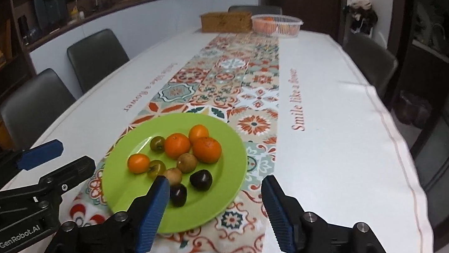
1. To centre the green plate at [122, 186] in a zoomed-in view, which direction should the image itself be dragged, right or left?
right
2. With sorted(objs, key=lambda o: o.x), would the green plate at [122, 186] appear after or before a detection at the image's centre column?
before
